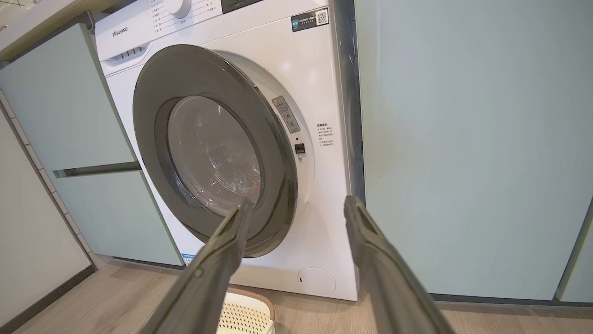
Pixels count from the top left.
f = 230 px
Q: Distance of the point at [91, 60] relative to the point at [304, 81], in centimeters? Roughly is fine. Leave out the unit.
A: 57
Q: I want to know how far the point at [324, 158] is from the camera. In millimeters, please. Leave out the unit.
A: 485
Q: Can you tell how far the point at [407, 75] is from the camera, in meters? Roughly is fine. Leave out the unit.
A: 0.39
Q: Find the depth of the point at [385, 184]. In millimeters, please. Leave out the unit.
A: 479
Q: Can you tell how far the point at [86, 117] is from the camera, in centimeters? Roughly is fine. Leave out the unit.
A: 66
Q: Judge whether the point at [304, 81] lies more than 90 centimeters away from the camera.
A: No
